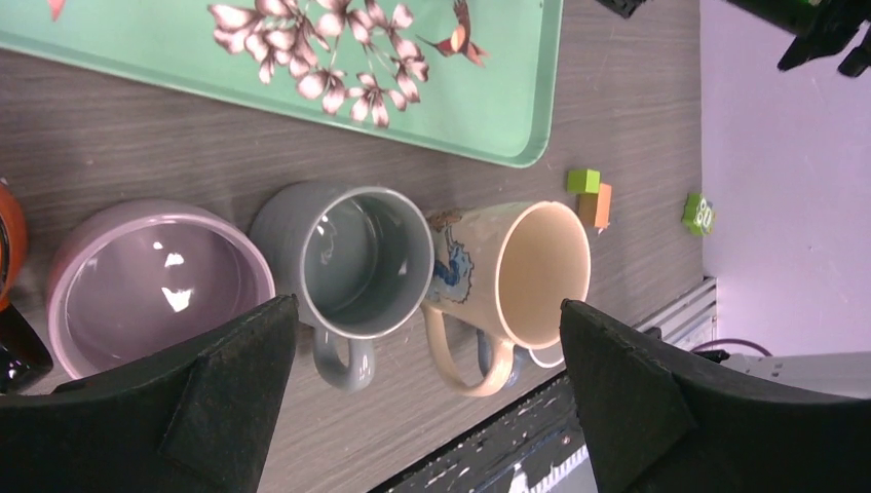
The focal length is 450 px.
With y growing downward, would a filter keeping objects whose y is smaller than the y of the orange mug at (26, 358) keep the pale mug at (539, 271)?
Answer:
Yes.
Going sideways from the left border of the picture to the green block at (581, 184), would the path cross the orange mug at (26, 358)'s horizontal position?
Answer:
Yes.
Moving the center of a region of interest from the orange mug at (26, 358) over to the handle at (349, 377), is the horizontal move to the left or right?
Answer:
Right.
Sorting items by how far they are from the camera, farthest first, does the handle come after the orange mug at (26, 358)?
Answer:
No.
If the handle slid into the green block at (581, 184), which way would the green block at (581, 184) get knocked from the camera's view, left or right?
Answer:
Right.
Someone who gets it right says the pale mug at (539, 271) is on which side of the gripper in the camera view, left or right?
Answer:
Right.
